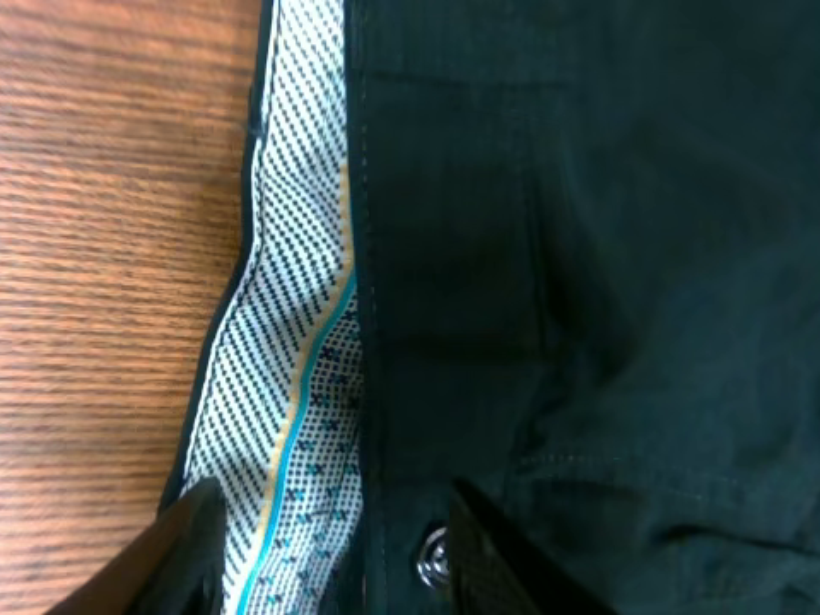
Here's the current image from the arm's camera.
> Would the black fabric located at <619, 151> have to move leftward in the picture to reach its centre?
yes
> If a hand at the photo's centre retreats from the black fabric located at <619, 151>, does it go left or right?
left
